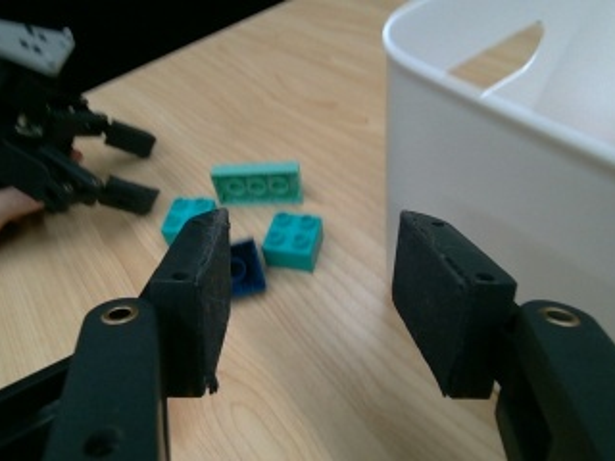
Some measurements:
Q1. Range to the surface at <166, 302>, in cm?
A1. 7.2 cm

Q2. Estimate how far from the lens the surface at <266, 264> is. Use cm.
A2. 27.4 cm

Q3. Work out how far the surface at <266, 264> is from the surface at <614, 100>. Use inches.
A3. 8.9 in

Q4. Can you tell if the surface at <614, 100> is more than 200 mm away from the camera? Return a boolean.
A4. true

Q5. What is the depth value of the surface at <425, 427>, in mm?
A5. 199 mm

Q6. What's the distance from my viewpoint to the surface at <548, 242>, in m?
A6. 0.121 m

